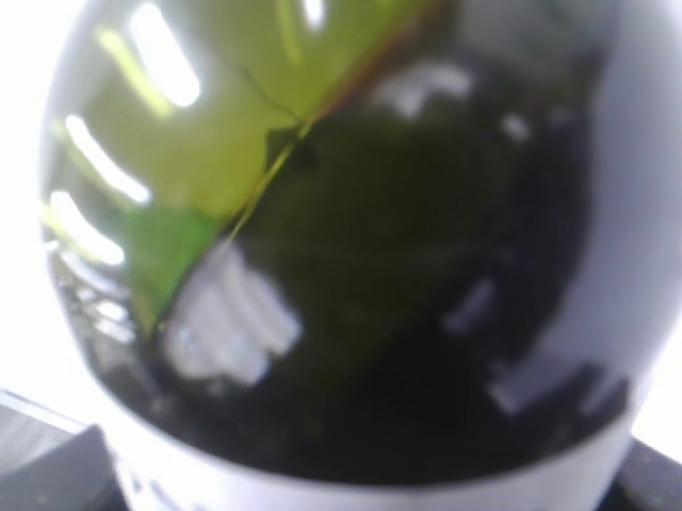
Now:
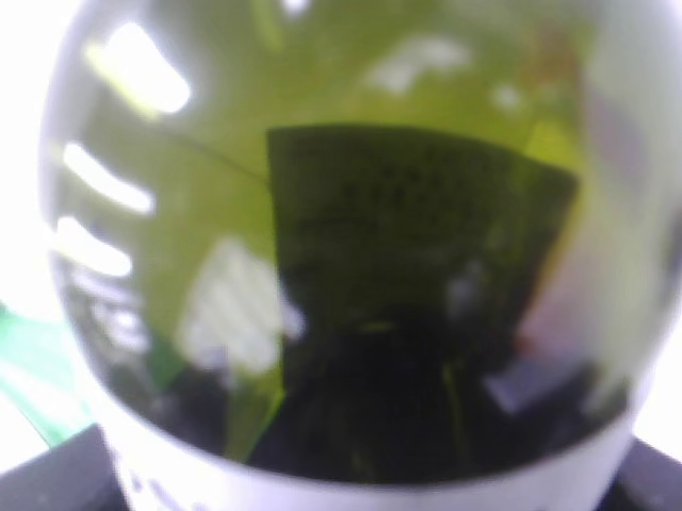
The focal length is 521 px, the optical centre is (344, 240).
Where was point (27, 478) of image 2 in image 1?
on the gripper
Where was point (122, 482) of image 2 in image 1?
on the gripper
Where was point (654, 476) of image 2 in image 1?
on the gripper
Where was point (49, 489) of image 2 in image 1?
on the gripper
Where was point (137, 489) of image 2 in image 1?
on the gripper
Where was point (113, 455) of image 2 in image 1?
on the gripper
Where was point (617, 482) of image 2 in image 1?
on the gripper
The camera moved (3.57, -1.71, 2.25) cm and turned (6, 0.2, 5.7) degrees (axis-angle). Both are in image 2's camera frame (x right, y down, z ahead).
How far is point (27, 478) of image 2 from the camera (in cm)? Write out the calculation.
Same point in image 1: it moves with the camera, so can't triangulate
Depth ≈ 6.8 cm
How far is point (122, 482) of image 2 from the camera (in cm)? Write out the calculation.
Same point in image 1: it moves with the camera, so can't triangulate
Depth ≈ 6.8 cm
